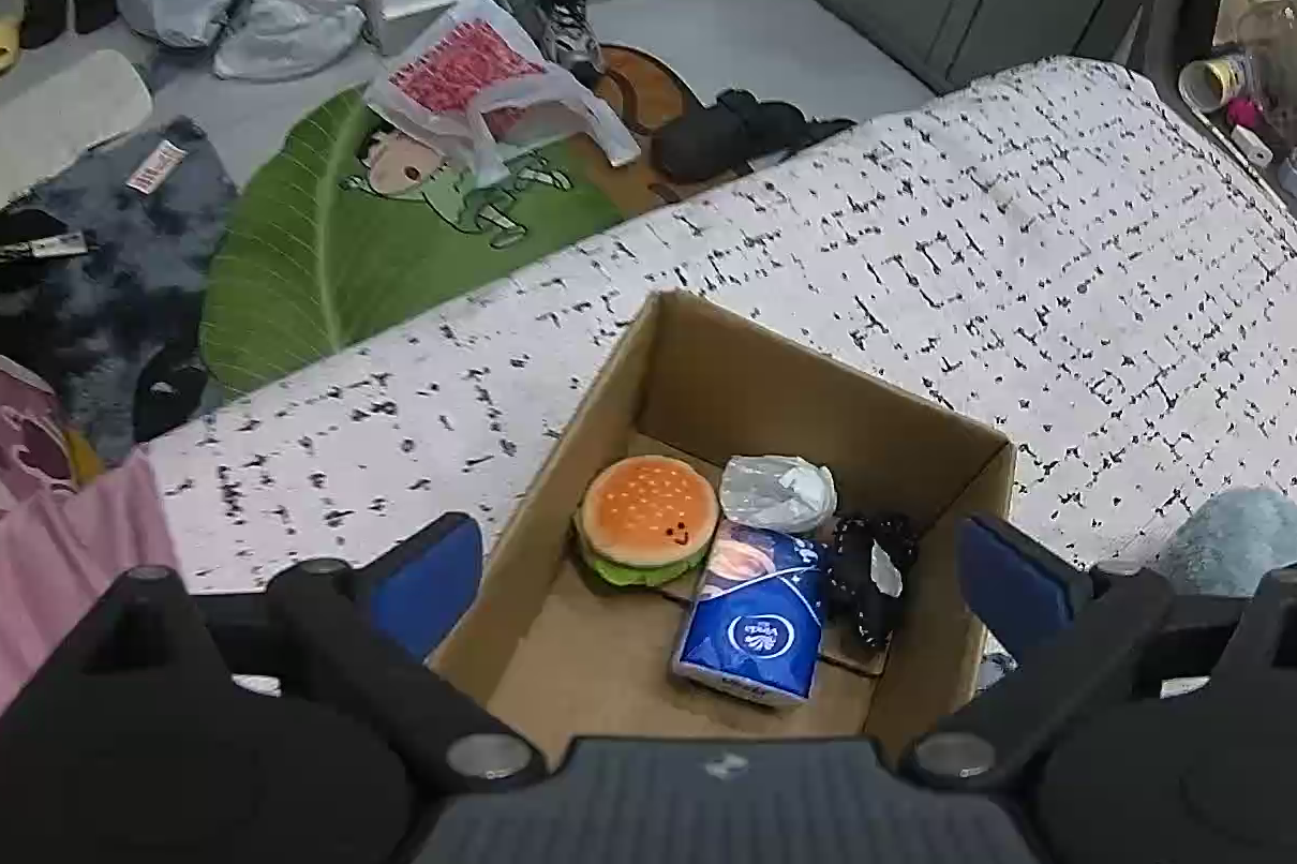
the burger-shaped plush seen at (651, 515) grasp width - 0.055 m
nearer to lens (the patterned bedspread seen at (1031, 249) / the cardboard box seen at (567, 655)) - The cardboard box
